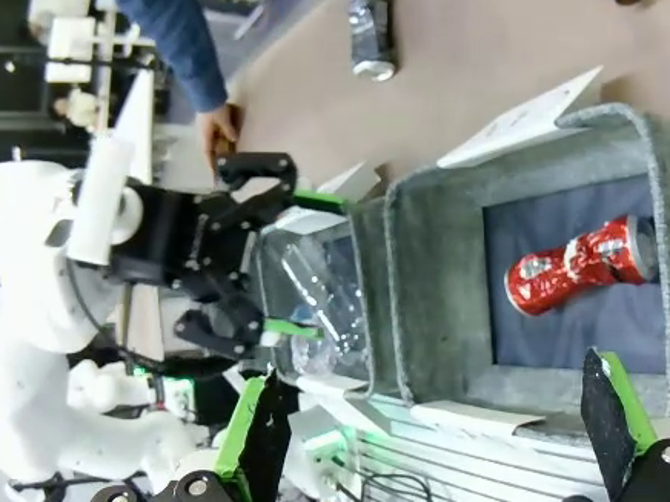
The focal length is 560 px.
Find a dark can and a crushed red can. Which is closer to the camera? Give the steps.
Dark can: pixel (371, 20), depth ≈ 65.8 cm
Crushed red can: pixel (616, 252), depth ≈ 39.0 cm
Compare the depths: 39.0 < 65.8
Answer: crushed red can
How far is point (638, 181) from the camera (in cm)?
42.0
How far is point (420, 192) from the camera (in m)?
0.542
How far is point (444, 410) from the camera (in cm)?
48.5
